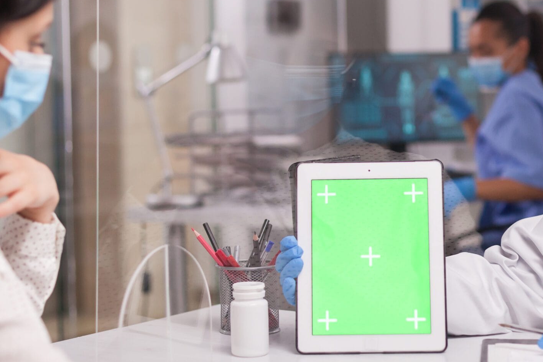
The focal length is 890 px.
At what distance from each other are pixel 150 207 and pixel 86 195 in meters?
1.12

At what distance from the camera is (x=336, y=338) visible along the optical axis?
1195 mm

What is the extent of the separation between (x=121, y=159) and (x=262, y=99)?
0.72m

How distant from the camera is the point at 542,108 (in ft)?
8.62

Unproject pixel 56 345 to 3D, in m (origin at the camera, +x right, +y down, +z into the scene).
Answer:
(-0.22, 0.17, 0.95)

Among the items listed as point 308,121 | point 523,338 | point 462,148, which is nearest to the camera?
point 523,338

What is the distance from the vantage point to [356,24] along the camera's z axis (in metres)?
4.21

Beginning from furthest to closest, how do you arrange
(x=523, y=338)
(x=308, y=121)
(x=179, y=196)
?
(x=308, y=121) → (x=179, y=196) → (x=523, y=338)

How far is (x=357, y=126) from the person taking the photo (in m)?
3.30

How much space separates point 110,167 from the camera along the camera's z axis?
9.07 ft

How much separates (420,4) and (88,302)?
2.08 meters

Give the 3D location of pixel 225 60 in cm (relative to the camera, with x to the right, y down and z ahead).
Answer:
(-17, -44, 327)

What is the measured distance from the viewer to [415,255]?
1203 mm

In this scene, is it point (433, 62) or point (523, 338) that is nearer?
point (523, 338)

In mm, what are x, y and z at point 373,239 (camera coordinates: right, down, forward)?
(139, 80, 1214)

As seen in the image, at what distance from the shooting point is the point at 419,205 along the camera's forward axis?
1209 millimetres

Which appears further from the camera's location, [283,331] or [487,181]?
[487,181]

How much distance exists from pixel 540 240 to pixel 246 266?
0.46m

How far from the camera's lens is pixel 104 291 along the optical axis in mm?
1304

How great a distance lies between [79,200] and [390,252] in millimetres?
2008

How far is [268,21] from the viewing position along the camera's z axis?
3823 mm

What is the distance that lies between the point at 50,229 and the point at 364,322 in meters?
0.42

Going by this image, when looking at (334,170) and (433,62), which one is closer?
(334,170)
